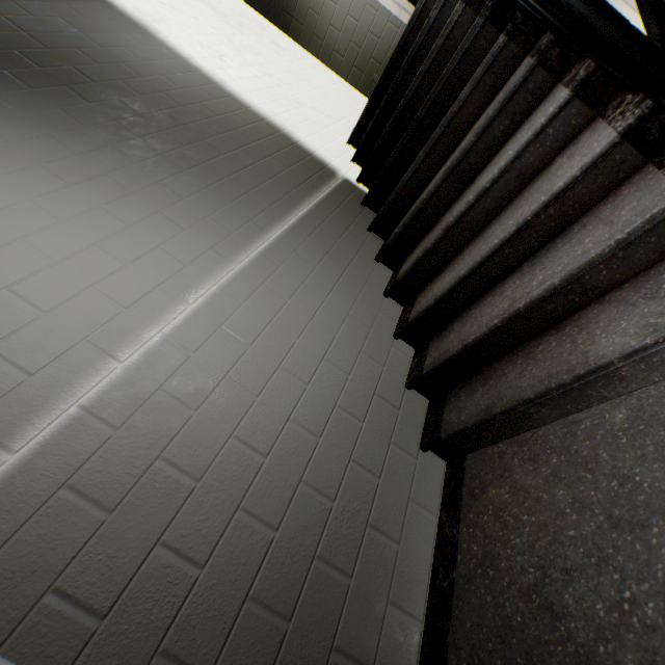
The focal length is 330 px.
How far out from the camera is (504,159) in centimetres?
157

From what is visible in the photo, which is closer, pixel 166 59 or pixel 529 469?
pixel 529 469

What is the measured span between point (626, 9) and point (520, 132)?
12.4 ft

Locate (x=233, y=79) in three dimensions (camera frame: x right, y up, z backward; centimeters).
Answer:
(-92, 235, -309)

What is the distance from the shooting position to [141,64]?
2506 millimetres

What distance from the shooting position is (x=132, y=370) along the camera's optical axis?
4.21ft

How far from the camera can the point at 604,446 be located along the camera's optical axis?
108cm

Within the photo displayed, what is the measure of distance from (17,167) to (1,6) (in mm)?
1587

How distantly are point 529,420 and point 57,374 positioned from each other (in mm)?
1789

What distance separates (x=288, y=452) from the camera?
1.39 meters

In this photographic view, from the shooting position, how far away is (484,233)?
174 centimetres

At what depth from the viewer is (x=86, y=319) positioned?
1310mm

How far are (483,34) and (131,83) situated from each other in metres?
2.33

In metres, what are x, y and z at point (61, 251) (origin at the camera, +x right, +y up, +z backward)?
(-1.15, 0.34, -1.41)

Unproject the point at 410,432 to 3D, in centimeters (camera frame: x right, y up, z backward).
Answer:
(41, -53, -175)

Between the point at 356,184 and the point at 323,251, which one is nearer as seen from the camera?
the point at 323,251

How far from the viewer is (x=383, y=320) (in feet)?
7.07

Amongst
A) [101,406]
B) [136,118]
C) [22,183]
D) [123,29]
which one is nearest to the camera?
[101,406]

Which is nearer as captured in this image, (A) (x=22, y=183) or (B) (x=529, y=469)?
(B) (x=529, y=469)

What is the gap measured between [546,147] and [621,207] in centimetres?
53

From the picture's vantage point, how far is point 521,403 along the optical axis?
128cm

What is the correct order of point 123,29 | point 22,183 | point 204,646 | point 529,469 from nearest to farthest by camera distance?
point 204,646
point 529,469
point 22,183
point 123,29

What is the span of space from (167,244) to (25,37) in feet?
5.86
